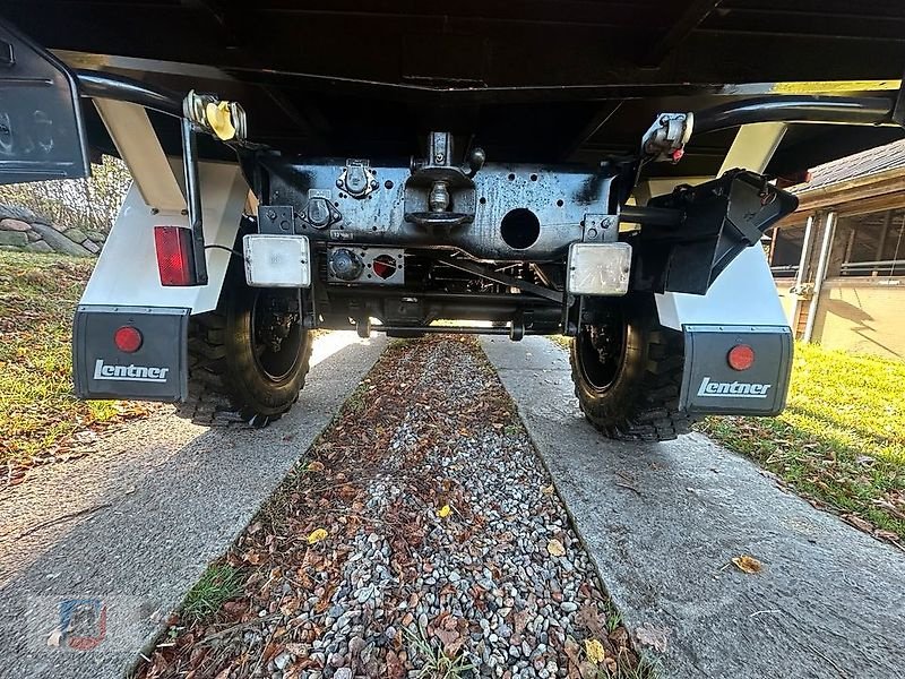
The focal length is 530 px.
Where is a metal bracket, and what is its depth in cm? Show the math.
Position in the image: (194, 202)
Endpoints: (186, 119), (201, 284)
Apparent span = sqrt((201 - 186)**2 + (284 - 119)**2) = 166 px
True span ~ 44.0 cm
Distance from the camera = focal length * true span / apparent span = 530 * 44.0 / 166 = 140.5 cm
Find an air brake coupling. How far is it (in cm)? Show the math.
Position in the image: (216, 115)
Endpoints: (184, 100), (246, 131)
Apparent span = sqrt((246 - 184)**2 + (131 - 100)**2) = 69 px
True span ~ 17.0 cm
Distance from the camera = focal length * true span / apparent span = 530 * 17.0 / 69 = 130.6 cm
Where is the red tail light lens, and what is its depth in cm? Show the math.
Position in the image: (173, 255)
Endpoints: (169, 226), (179, 284)
Apparent span = sqrt((179 - 169)**2 + (284 - 226)**2) = 59 px
True span ~ 17.4 cm
Distance from the camera = focal length * true span / apparent span = 530 * 17.4 / 59 = 156.3 cm
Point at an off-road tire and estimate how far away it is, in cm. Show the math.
Position in the image: (238, 363)
Endpoints: (240, 230), (244, 422)
Apparent span = sqrt((244 - 240)**2 + (422 - 230)**2) = 192 px
True span ~ 79.4 cm
Distance from the camera = focal length * true span / apparent span = 530 * 79.4 / 192 = 219.2 cm
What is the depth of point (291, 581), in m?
1.513
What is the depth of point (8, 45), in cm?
114.9
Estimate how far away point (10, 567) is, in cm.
148.1
